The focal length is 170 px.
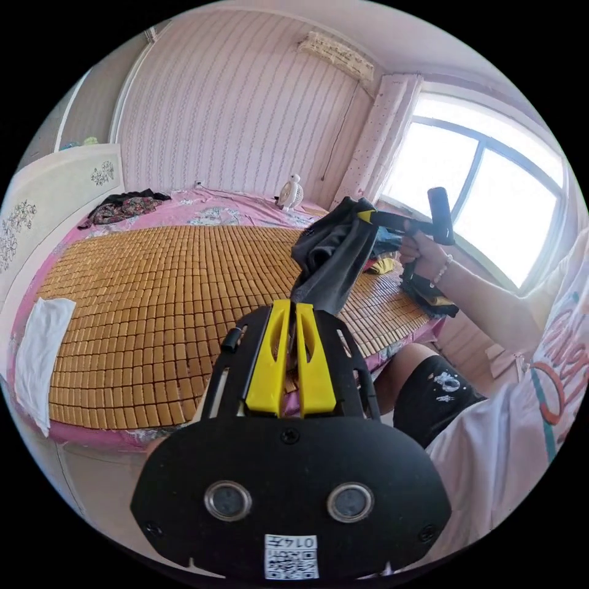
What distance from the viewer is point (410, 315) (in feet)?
2.368

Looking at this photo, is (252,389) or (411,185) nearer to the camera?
(252,389)

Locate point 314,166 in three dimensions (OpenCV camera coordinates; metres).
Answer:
(0.245, -1.796, 1.915)

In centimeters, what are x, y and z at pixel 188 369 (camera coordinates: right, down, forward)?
(-23.1, 14.9, 31.2)

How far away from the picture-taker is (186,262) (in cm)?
55.8

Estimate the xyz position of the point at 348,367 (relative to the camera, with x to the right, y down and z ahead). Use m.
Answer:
(0.024, 0.031, 0.075)

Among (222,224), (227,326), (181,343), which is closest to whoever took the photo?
(181,343)

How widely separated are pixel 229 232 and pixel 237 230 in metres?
0.046

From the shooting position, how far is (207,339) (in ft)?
1.243

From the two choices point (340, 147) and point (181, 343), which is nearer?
point (181, 343)

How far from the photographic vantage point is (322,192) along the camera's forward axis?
223.8 cm

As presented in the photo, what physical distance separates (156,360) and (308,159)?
253.5 cm

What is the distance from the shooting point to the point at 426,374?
39.3 cm

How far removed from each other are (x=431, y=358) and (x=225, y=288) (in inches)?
27.57

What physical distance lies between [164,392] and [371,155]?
2860mm

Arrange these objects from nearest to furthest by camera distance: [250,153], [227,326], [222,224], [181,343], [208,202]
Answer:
[181,343] < [227,326] < [222,224] < [208,202] < [250,153]

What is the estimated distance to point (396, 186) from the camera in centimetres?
181.2

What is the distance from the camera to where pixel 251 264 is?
0.669 m

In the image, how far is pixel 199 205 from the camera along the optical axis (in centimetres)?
109.7

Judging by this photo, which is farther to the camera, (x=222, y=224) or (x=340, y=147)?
(x=340, y=147)

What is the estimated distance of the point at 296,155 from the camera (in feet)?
5.682

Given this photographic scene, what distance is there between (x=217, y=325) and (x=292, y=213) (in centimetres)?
133.4

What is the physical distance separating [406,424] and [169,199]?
1.982 metres
